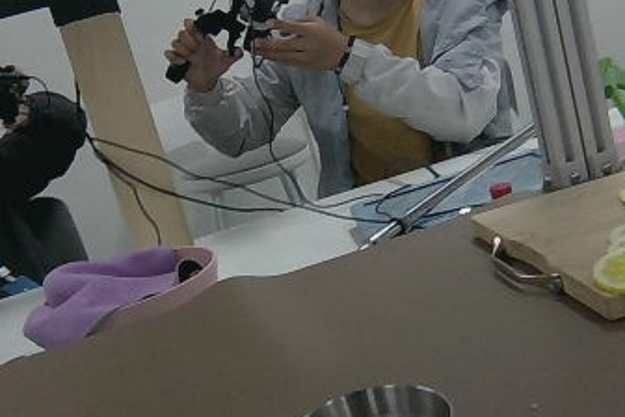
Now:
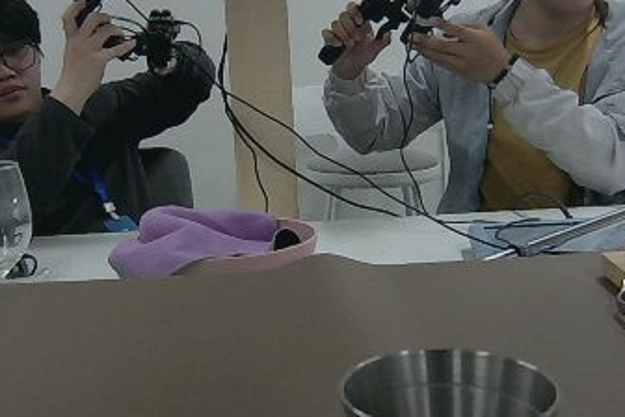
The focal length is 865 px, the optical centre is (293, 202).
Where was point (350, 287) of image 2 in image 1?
[260, 305]
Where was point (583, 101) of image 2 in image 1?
[423, 64]
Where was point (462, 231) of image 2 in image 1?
[345, 215]
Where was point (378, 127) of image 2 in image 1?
[244, 129]
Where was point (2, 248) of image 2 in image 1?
out of view
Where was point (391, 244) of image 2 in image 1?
[284, 241]
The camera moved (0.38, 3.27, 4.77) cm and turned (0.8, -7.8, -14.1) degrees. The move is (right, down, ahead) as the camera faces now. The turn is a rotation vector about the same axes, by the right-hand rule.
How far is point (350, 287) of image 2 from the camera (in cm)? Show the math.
Match in image 1: (260, 305)
Lens distortion: small
Corrected for the turn = (260, 305) rotated by (-0.8, 7.8, 14.1) degrees = (351, 321)
Parallax in y = 321 - 287 = 34 px
Pixels from centre = 321 - 202 = 119 px
Depth = (focal length * move down - pixels from centre * move ahead) / parallax = (865 * 3.27 - 119 * 4.77) / 34 = (2828.55 - 567.63) / 34 = 2260.92 / 34 = 66.5 cm
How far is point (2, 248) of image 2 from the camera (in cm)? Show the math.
Match in image 1: out of view, so can't triangulate
Depth by eye: about 82.2 cm
